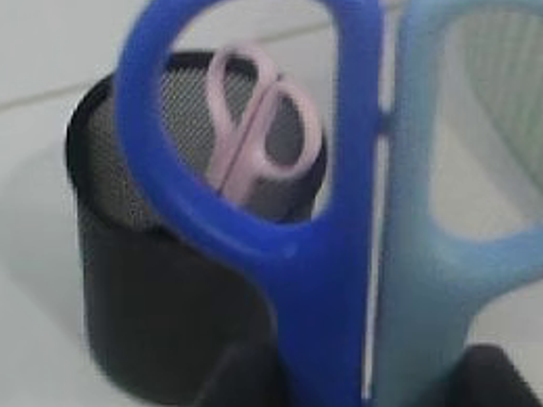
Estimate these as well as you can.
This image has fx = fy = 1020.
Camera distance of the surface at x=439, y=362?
The surface at x=439, y=362 sits about 111 mm away.
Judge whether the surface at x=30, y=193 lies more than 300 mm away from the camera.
Yes.
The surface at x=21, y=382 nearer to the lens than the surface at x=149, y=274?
No.
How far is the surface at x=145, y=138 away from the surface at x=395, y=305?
About 31 mm, straight-line.
